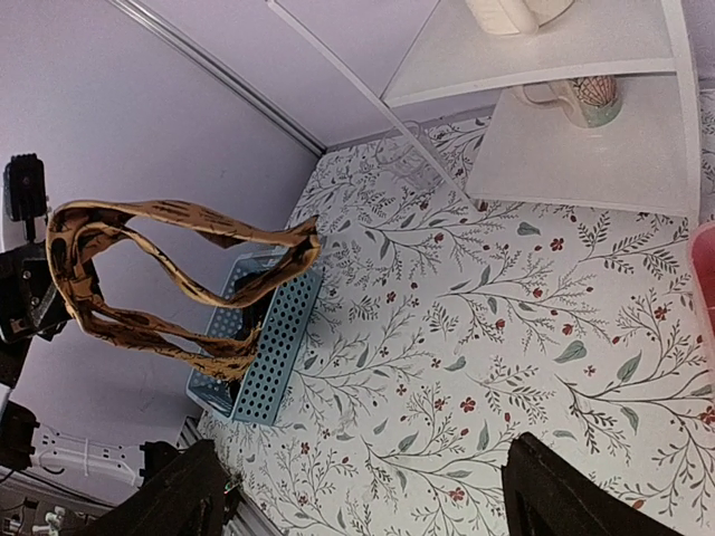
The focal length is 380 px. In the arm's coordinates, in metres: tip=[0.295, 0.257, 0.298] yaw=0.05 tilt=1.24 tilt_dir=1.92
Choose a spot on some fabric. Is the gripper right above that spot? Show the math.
Fabric: at (85, 228)
Spot straight below the gripper: (578, 476)
Error right in the picture ≈ -0.148 m
Error up in the picture ≈ 0.127 m
Picture right, in the arm's axes = (cos(yaw), sin(yaw)) = (cos(0.05), sin(0.05)) = (0.999, 0.050)
Picture up, in the arm's axes = (-sin(yaw), cos(yaw)) = (-0.050, 0.999)
Move = error right × picture right + error up × picture up = -0.148 × (0.999, 0.050) + 0.127 × (-0.050, 0.999) = (-0.154, 0.119) m
Goal = tip + move = (0.295, 0.257) + (-0.154, 0.119) = (0.141, 0.376) m
Distance to move = √((-0.154)² + 0.119²) = 0.195 m
Lined up (within 0.02 m)? 0.195 ≥ 0.02, so no
